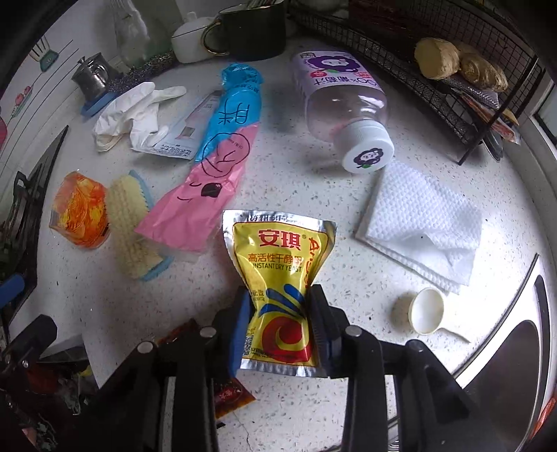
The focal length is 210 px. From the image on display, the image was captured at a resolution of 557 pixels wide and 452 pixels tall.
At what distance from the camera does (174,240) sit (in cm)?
10.6

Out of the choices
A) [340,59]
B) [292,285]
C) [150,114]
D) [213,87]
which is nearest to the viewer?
[292,285]

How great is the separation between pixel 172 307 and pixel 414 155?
23.0cm

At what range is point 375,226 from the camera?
126 millimetres

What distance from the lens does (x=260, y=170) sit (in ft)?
0.508

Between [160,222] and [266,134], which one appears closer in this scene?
[160,222]

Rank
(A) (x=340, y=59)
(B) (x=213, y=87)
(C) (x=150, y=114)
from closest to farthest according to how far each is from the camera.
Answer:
(A) (x=340, y=59), (C) (x=150, y=114), (B) (x=213, y=87)

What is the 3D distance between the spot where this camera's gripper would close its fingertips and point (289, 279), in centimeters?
2.5

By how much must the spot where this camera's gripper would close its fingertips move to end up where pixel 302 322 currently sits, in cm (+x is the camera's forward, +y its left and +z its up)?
(-3.0, -1.0, -0.6)

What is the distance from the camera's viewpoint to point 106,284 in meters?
0.137

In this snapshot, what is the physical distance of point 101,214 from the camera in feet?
0.435

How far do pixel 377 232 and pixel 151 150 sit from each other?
19.9cm

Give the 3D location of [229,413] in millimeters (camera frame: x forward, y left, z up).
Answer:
(103, 34, -119)

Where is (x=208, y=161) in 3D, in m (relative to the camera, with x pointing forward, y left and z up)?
(0.146, 0.054, 0.057)

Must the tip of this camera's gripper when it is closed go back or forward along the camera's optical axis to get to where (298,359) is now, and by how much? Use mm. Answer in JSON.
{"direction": "back", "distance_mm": 39}

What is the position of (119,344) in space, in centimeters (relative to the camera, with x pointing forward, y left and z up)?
(12.1, 13.3, -8.9)

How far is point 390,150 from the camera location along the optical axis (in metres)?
0.115

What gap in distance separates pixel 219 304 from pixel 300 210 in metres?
0.082

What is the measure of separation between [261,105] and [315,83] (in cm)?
7.9

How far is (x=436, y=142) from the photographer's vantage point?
6.08 inches

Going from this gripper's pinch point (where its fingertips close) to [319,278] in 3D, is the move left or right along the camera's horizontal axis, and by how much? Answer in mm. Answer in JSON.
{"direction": "right", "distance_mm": 23}

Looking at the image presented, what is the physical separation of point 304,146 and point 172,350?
161 millimetres

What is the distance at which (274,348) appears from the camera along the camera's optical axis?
0.093 metres

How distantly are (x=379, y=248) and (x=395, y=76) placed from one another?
0.660ft

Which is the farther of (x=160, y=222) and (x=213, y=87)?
(x=213, y=87)

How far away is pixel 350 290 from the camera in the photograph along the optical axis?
124 millimetres

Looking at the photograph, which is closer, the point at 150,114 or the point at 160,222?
the point at 160,222
